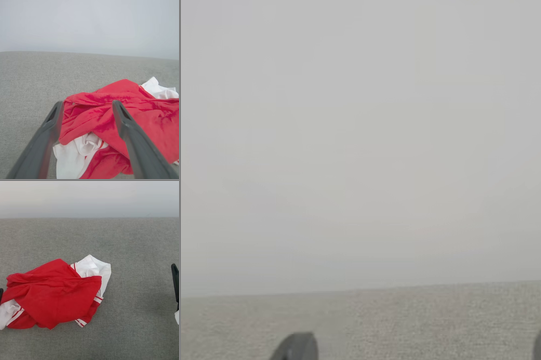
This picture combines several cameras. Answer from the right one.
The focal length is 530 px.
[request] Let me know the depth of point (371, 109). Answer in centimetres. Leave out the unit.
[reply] 53.5
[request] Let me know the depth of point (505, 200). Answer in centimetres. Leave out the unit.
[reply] 54.6
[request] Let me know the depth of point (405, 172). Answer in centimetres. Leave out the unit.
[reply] 55.6
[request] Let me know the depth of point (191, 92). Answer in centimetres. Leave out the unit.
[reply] 56.7
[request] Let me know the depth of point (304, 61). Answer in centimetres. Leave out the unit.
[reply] 53.0
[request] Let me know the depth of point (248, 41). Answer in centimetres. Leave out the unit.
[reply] 53.3
